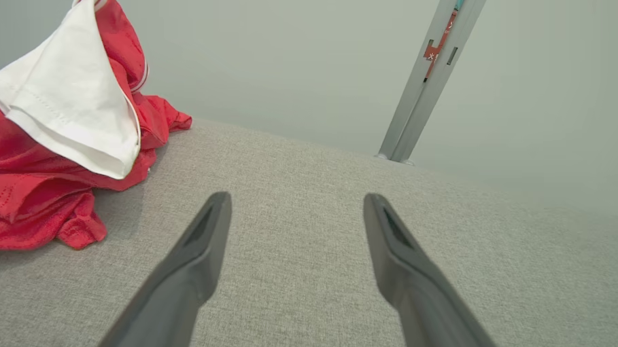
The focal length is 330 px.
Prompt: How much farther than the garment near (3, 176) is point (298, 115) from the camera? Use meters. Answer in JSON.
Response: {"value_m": 0.553}

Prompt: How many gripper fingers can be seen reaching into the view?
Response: Two

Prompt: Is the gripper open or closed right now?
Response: Open

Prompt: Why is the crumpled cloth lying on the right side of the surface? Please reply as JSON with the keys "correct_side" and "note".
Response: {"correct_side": "left", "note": "The crumpled cloth is on the left side of the view, not the right."}

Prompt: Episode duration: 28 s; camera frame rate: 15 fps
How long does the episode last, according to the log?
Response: The episode lasts 28 seconds.

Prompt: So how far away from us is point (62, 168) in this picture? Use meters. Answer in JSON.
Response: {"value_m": 0.220}

